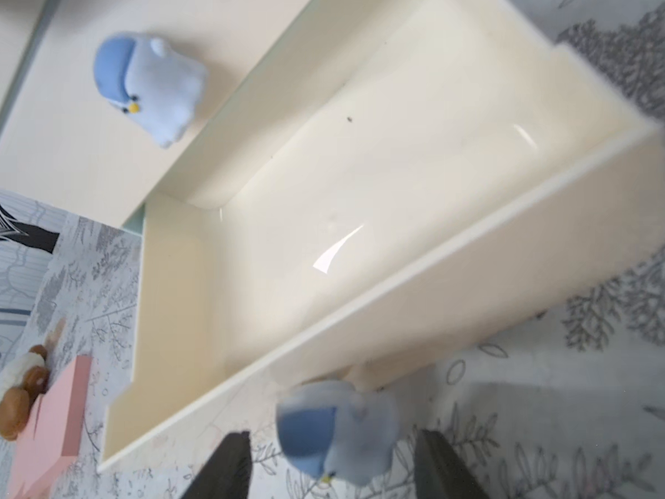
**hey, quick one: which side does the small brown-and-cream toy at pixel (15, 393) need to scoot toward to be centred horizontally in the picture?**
right

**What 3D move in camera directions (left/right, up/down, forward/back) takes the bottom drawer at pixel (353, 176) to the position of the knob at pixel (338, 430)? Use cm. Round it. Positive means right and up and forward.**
[-1, -7, -7]

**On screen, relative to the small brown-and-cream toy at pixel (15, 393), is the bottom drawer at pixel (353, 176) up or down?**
up

